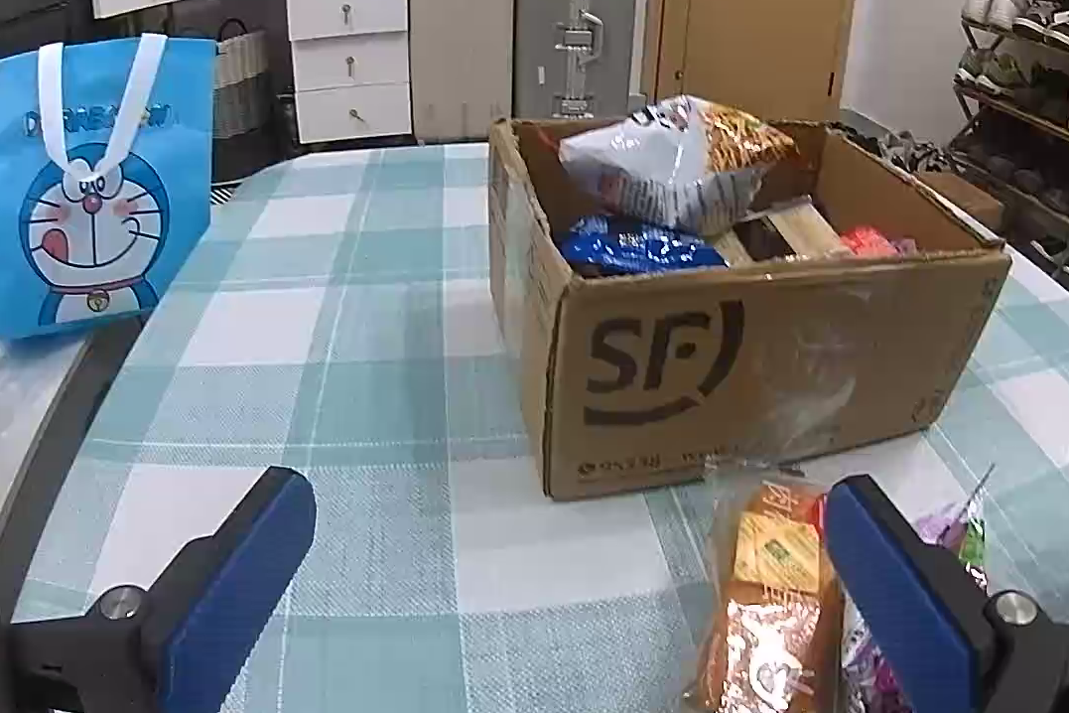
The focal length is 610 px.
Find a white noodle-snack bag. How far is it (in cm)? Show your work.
Position in the image: (687, 161)
Edge pixels: (577, 134), (760, 183)
Size in pixels = √((760 − 577)² + (183 − 134)²) = 189 px
Real size ≈ 8.9 cm
Distance = focal length × real size / size in pixels = 610 × 8.9 / 189 = 28.7 cm
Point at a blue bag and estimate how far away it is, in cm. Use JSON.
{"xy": [80, 166], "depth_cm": 45.6}
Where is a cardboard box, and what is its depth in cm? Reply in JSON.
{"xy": [643, 376], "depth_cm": 24.8}
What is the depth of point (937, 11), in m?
2.22
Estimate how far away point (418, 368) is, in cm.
37.3
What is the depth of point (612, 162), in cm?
27.1
